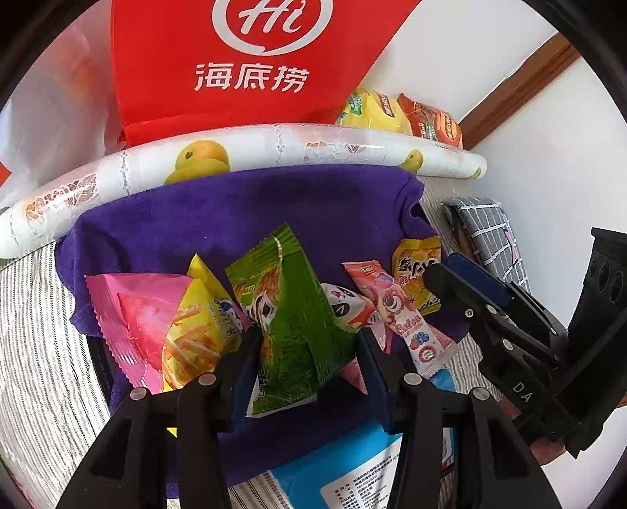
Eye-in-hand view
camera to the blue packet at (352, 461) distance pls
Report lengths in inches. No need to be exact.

Approximately 4 in.

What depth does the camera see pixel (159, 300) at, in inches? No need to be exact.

Approximately 4 in.

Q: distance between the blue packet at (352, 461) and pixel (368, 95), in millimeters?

Approximately 400 mm.

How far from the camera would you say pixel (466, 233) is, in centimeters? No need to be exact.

Approximately 30 cm.

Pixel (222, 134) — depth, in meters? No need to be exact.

Approximately 0.15 m.

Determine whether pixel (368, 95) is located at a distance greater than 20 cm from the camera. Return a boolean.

True

